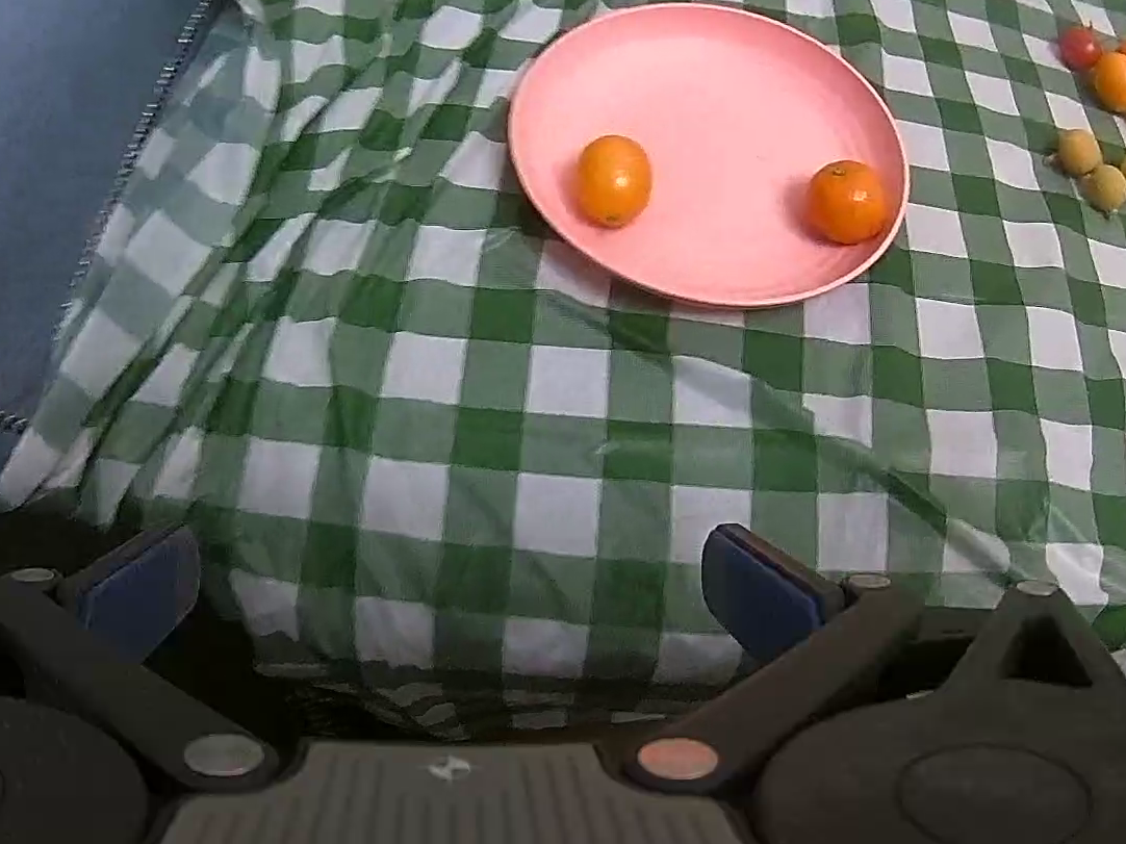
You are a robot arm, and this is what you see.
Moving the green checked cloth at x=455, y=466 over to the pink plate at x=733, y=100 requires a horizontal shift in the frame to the right.
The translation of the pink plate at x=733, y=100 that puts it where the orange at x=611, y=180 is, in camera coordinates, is 7.8 cm to the left, 5.6 cm down and 4.4 cm back.
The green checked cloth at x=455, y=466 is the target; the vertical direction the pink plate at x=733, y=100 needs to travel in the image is down.
